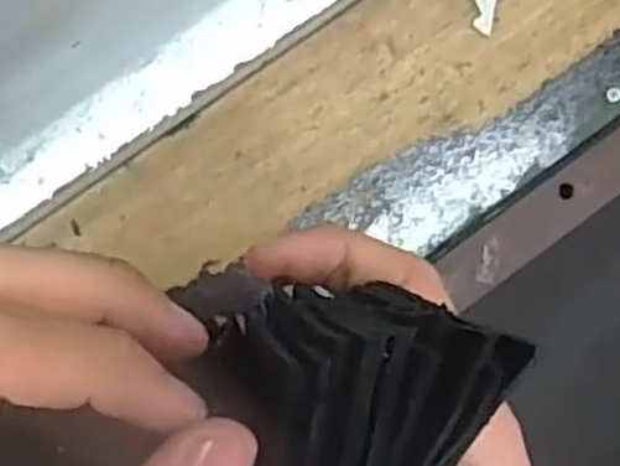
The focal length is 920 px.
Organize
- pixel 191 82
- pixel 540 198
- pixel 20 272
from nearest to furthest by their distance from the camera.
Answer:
pixel 20 272
pixel 191 82
pixel 540 198

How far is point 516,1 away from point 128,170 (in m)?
0.225

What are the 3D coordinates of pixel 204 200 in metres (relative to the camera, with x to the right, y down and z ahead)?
(-0.054, -0.017, 0.480)

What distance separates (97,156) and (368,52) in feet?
0.539

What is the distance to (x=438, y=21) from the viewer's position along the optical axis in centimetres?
48.8

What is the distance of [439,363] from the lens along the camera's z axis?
18.2 centimetres

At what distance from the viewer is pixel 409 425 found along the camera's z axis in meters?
0.186

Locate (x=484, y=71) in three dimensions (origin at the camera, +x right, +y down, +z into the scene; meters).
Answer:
(0.094, -0.087, 0.490)

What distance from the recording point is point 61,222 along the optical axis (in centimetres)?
46.9

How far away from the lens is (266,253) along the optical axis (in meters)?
0.225

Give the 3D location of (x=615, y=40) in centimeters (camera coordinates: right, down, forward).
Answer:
(16.8, -10.6, 49.7)

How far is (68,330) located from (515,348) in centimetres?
8.6

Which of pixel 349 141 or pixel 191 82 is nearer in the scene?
pixel 191 82

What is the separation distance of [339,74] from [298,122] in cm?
3.3

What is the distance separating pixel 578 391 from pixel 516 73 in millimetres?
1036

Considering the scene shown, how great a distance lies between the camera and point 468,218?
0.486m

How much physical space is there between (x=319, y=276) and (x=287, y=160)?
25.6cm

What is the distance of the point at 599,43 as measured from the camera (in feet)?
1.627

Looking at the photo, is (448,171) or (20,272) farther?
(448,171)

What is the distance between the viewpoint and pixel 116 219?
1.550 feet

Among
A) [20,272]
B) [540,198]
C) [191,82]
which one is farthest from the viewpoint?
[540,198]

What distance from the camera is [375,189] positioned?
48.4 centimetres
